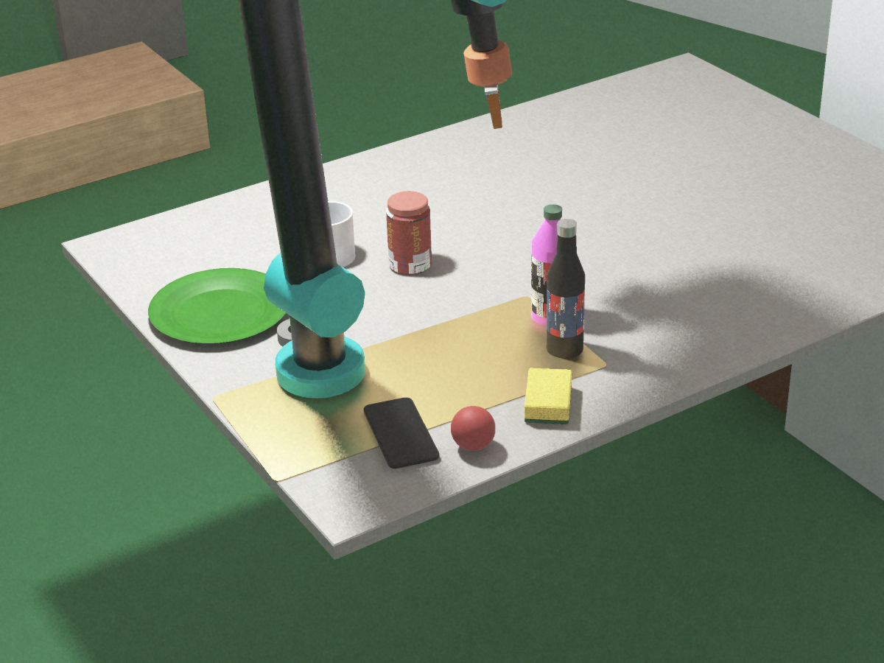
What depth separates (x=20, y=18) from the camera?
626.7 centimetres

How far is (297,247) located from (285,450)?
302 mm

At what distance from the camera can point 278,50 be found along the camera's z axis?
2197 millimetres

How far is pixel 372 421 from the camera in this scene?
2.437 m

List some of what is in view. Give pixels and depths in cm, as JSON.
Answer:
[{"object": "jar", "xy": [409, 233], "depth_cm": 276.3}, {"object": "plate", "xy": [214, 306], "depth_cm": 273.7}]

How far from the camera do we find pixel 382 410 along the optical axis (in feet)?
8.073

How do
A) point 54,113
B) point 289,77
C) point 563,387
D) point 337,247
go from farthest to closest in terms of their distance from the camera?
1. point 54,113
2. point 337,247
3. point 563,387
4. point 289,77

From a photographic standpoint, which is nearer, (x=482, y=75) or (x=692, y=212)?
(x=482, y=75)

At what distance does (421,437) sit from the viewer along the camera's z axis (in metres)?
2.401

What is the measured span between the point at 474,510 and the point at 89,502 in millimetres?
895

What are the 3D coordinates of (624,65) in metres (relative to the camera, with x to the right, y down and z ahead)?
(0.650, -0.946, 5.733)

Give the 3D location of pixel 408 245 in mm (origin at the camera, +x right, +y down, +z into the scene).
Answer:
(-58, -148, 2777)

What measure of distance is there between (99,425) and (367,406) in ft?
5.561

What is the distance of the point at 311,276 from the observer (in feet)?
7.914

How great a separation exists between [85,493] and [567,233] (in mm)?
1735

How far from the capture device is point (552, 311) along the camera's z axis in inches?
100.21

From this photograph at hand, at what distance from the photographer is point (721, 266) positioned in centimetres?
281.3

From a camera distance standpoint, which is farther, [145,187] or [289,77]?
[145,187]
